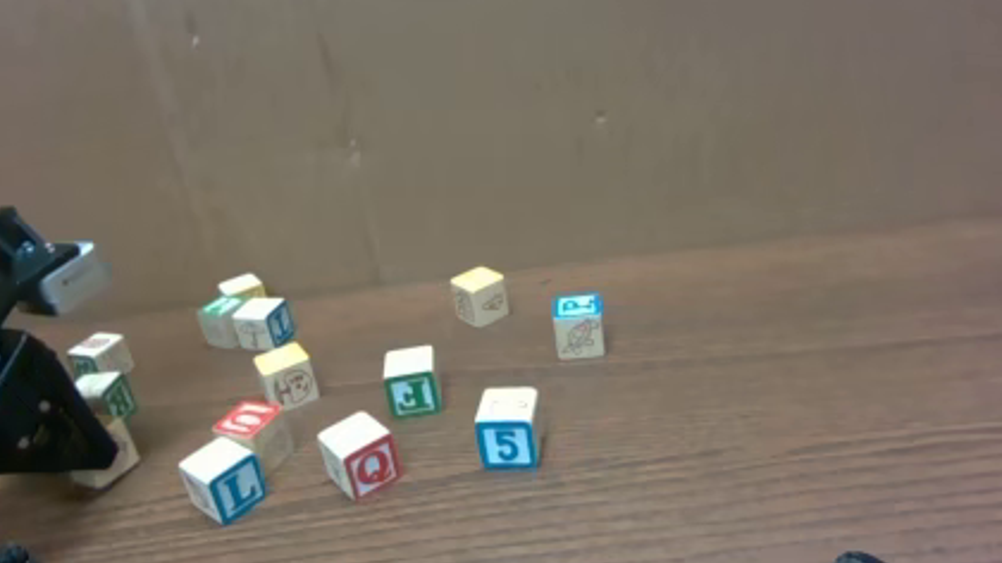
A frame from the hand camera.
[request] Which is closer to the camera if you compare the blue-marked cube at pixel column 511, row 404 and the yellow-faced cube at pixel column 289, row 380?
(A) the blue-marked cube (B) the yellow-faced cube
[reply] (A) the blue-marked cube
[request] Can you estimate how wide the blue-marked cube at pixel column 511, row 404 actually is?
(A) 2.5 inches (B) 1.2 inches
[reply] (B) 1.2 inches
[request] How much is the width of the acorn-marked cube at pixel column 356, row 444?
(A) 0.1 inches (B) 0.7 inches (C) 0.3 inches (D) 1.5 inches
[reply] (D) 1.5 inches
